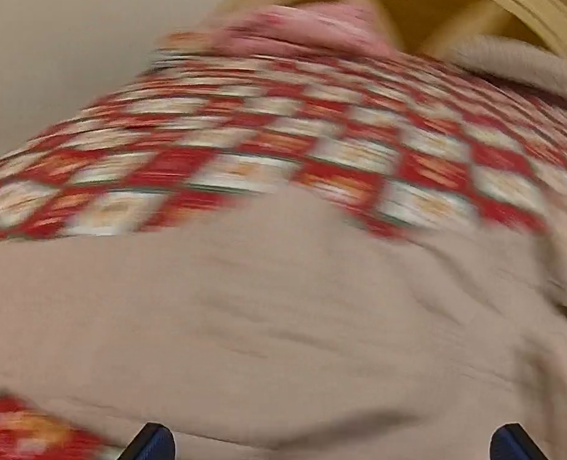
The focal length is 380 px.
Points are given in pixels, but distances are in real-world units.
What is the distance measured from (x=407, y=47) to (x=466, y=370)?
1.452 m

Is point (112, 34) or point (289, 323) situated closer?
point (289, 323)

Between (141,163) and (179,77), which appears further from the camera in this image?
(179,77)

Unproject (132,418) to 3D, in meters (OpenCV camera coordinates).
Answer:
(-0.074, 0.084, 0.156)

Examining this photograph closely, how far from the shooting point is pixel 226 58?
1109 mm

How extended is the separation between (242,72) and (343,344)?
86.1cm

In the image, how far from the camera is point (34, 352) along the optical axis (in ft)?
0.669

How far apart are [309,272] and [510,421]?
0.408ft

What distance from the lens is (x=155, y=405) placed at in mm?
157

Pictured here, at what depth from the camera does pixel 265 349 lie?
16.3 centimetres

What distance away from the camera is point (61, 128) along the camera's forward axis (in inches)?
26.27

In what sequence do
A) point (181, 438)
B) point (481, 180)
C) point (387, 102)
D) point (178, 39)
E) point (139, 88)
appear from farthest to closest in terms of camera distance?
point (178, 39), point (139, 88), point (387, 102), point (481, 180), point (181, 438)

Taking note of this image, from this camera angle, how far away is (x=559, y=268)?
0.681 feet

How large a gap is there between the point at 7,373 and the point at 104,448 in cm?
10.2

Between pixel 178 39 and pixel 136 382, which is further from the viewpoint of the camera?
pixel 178 39

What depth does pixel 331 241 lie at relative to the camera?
212mm

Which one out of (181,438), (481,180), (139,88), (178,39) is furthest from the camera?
(178,39)

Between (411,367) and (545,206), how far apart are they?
0.327m

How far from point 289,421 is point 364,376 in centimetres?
3.9

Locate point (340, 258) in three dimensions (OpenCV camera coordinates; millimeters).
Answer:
(30, 15, 204)

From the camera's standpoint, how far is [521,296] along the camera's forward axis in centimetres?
21.1

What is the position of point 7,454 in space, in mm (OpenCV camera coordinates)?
(-165, 112, 149)

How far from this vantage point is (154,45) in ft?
5.219
